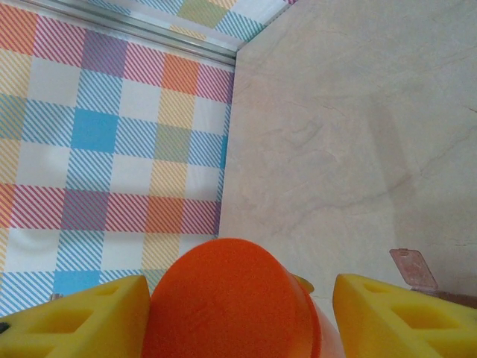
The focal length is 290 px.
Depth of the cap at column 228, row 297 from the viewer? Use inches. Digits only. 3.2
